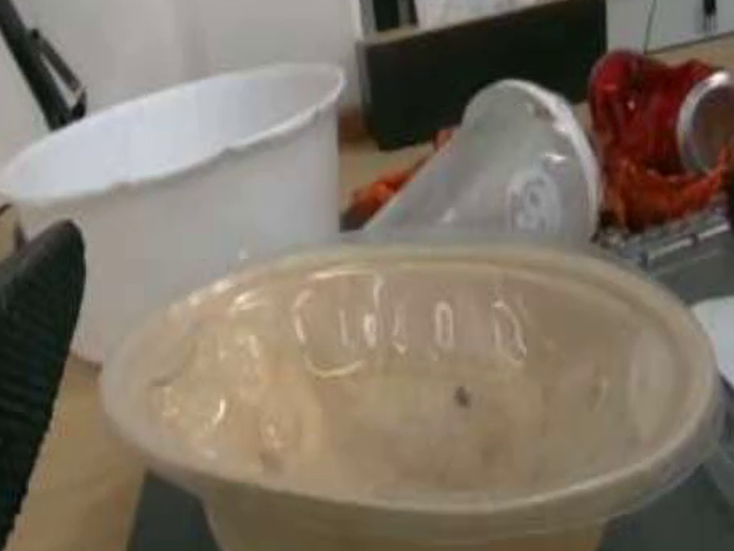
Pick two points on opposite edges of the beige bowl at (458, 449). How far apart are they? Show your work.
Physical size ≈ 15.8 cm
Opposite edges: (138, 449), (709, 449)
Apparent size = 709 - 138 = 571 px
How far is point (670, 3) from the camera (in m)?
2.938
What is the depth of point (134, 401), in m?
0.265
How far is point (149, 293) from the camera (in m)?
0.421
